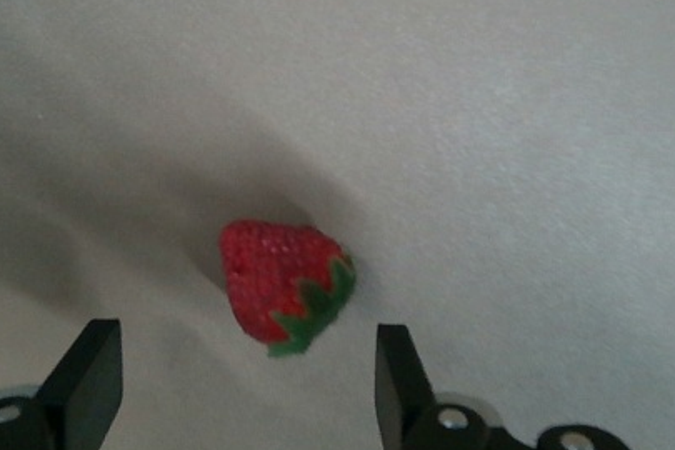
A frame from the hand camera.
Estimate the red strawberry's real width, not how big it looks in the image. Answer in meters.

0.032

